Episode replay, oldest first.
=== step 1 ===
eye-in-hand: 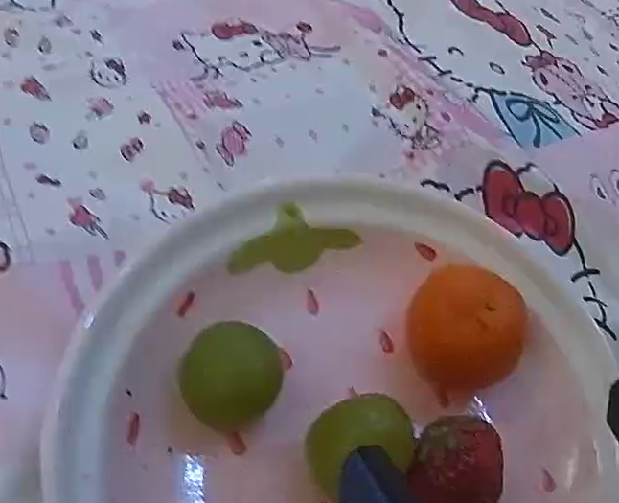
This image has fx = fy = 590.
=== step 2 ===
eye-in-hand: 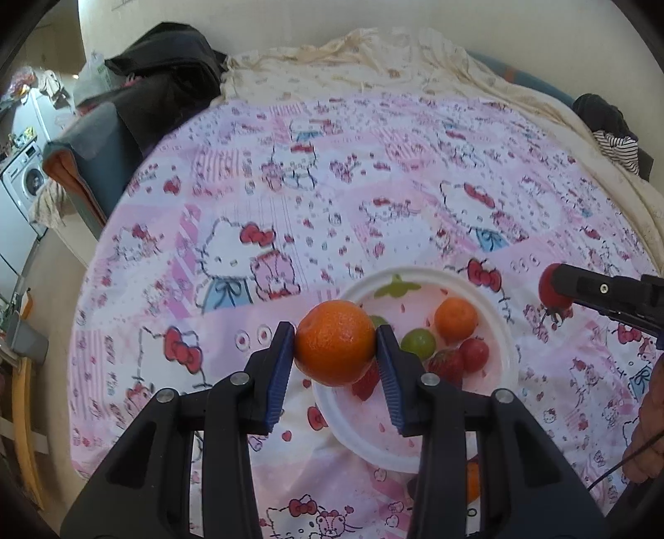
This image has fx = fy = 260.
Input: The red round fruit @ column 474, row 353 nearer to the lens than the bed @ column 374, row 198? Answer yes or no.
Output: Yes
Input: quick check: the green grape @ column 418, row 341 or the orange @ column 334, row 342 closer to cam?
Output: That would be the orange.
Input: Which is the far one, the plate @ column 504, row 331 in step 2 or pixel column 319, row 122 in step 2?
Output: Pixel column 319, row 122 in step 2, it's more distant.
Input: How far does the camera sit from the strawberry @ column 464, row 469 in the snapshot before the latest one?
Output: 16.0 cm.
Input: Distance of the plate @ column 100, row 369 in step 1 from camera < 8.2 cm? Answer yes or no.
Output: No
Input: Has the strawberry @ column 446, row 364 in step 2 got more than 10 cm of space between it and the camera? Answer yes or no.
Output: Yes
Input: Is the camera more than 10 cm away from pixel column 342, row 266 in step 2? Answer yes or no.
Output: Yes
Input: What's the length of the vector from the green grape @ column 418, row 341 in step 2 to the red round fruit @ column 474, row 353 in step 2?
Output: That's roughly 5.9 cm.
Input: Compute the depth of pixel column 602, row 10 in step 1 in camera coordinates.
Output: Its depth is about 38.5 cm.
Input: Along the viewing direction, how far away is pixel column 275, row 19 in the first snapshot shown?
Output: About 29.2 cm.
